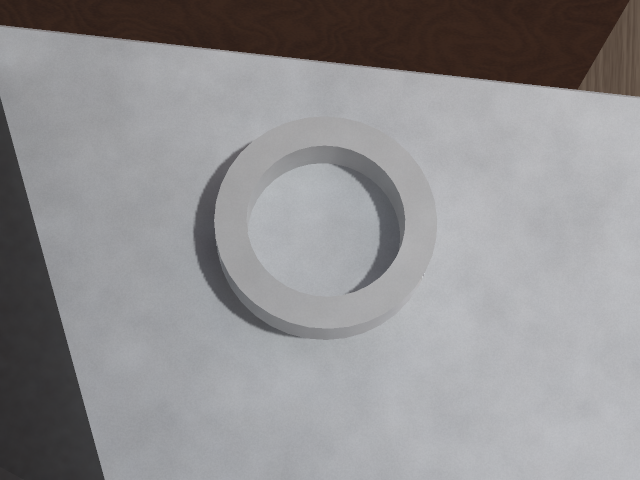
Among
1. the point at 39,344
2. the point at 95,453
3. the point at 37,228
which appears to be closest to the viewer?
the point at 39,344

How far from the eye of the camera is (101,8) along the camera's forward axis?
1.050m

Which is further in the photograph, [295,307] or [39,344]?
[295,307]

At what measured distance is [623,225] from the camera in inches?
23.77

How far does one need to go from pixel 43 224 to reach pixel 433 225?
19.2cm

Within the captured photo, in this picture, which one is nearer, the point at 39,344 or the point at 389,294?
the point at 39,344

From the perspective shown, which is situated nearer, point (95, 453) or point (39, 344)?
point (39, 344)

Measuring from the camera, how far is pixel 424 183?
1.905 feet

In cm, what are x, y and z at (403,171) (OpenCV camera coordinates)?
(4.1, -3.3, 58.2)

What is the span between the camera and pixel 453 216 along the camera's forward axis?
0.602m

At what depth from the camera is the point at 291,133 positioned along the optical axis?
586 millimetres

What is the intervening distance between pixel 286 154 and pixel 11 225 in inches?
5.78

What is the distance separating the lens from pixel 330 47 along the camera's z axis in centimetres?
107.5

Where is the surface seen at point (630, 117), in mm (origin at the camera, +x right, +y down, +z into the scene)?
(161, -63, 622)

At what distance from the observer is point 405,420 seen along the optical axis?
57.0cm

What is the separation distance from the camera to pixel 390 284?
0.565 metres

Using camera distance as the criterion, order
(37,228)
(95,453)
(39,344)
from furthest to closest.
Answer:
(37,228)
(95,453)
(39,344)

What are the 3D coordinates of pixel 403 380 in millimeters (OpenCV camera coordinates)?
(40, 67, 576)

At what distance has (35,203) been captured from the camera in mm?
595

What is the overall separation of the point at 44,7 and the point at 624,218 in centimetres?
63.4

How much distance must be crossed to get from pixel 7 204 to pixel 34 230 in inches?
3.15

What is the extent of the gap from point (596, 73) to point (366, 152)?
1077mm

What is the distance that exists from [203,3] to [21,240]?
21.60 inches
